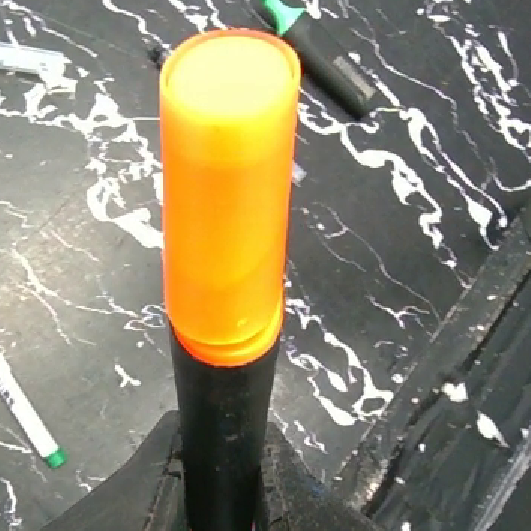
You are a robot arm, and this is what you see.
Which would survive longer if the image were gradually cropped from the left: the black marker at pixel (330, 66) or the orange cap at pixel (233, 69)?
the black marker

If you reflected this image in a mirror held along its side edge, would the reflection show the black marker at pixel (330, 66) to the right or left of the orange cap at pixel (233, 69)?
left

